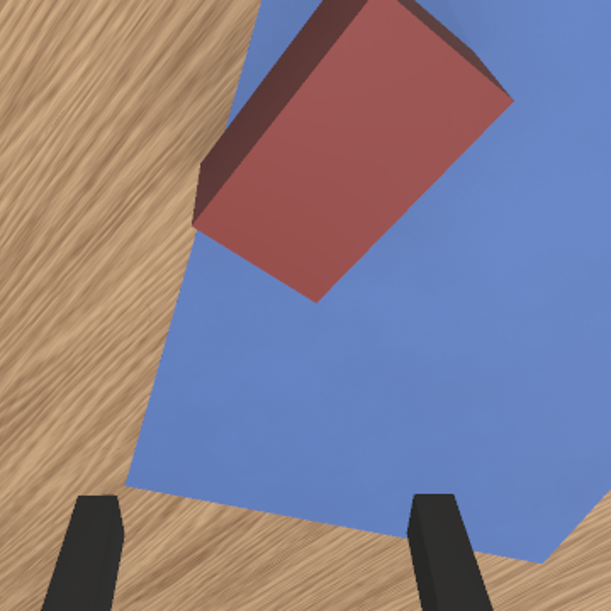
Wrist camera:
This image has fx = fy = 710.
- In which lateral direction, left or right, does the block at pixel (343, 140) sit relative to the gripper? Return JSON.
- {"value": "right"}
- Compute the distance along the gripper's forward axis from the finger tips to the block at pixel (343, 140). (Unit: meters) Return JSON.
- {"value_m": 0.092}
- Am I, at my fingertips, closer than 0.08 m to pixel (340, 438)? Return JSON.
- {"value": false}
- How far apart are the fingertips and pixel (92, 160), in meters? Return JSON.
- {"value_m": 0.140}
